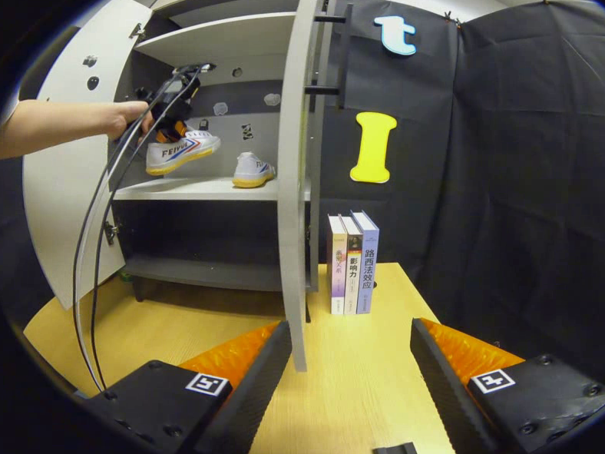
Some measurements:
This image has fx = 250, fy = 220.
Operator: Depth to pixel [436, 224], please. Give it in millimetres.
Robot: That's 949 mm.
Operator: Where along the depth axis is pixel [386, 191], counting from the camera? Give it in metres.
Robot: Its depth is about 0.878 m.
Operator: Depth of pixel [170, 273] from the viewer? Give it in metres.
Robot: It's 0.503 m away.
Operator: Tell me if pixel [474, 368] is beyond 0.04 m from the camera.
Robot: yes
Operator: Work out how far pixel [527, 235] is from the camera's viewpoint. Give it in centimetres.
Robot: Looks like 50.3 cm.
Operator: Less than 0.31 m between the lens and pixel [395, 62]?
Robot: no
